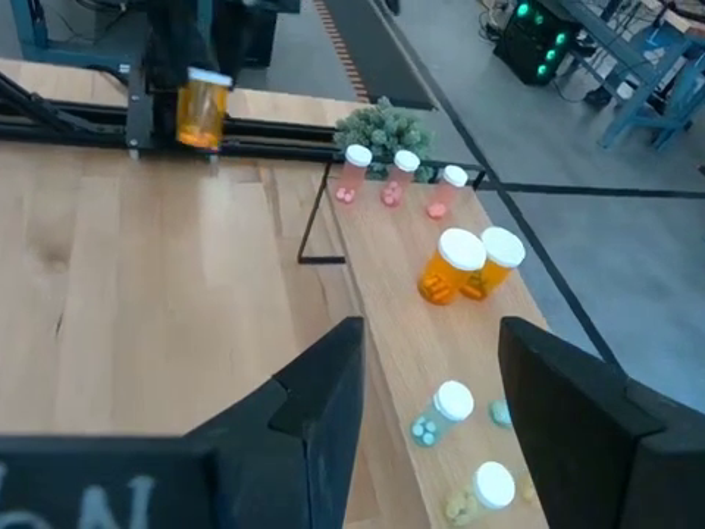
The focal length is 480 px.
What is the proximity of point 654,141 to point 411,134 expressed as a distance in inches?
146.19

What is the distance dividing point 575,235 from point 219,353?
2.23 meters

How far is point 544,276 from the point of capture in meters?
2.06

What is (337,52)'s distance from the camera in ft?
9.67

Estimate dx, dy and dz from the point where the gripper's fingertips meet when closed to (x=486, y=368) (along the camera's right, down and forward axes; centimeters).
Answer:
(10.5, 7.6, 31.6)

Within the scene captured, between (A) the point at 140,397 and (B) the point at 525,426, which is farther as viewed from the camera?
(A) the point at 140,397

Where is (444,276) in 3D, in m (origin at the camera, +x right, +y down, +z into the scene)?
(0.087, 0.012, 0.445)

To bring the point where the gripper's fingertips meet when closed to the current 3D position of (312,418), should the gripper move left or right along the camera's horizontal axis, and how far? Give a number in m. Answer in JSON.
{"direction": "left", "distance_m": 0.023}

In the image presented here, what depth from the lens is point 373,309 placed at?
43.8 centimetres

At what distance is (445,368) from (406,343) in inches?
1.60

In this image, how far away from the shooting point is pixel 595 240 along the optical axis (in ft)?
7.80

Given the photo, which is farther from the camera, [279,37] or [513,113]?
[513,113]

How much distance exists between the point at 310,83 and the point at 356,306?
2245 millimetres

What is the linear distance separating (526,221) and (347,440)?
7.840 ft

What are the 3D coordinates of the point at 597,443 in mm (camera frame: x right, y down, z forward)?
(34, 25, 64)

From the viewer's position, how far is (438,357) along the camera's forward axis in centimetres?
41.8

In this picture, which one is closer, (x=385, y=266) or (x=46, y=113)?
(x=385, y=266)

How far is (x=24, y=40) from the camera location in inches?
73.26

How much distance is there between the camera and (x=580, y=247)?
7.498 feet

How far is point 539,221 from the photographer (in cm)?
233.5

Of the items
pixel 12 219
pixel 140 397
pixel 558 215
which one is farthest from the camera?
pixel 558 215

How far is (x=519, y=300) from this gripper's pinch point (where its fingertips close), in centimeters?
42.2

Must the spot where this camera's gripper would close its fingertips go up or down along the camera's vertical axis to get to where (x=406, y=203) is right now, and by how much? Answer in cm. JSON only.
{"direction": "up", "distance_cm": 8.9}

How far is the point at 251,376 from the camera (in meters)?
0.52

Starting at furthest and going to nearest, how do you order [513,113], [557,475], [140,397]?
[513,113]
[140,397]
[557,475]

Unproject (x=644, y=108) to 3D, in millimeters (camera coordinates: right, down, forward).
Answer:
(2145, -1151, 3328)

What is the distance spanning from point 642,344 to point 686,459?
7.438ft
